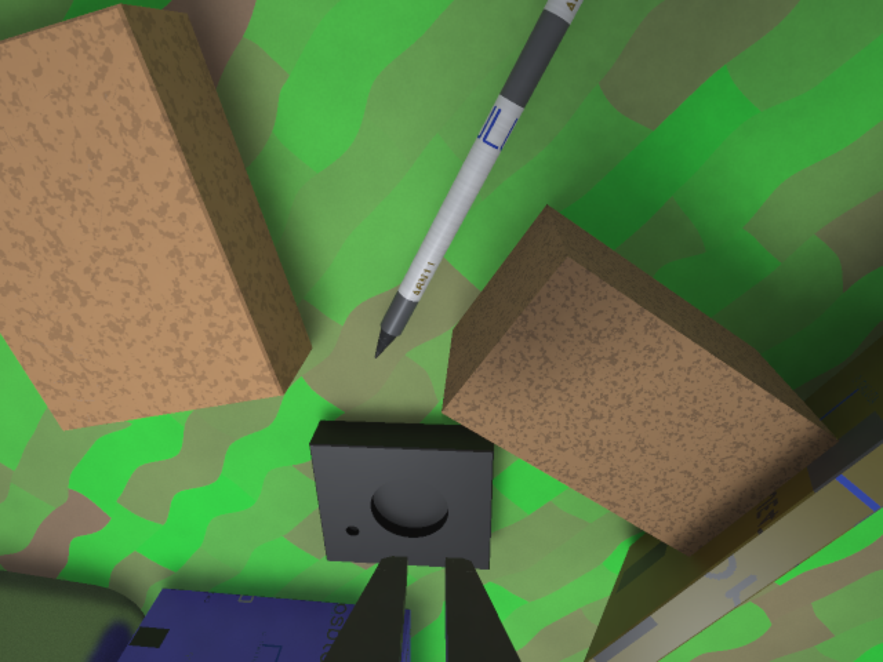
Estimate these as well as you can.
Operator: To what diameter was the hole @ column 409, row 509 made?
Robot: roughly 2.9 centimeters
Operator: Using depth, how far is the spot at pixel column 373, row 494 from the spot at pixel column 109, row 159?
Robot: roughly 13.6 centimeters
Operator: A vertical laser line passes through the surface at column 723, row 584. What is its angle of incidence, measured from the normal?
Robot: roughly 30°
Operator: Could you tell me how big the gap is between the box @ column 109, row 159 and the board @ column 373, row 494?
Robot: roughly 3.1 centimeters
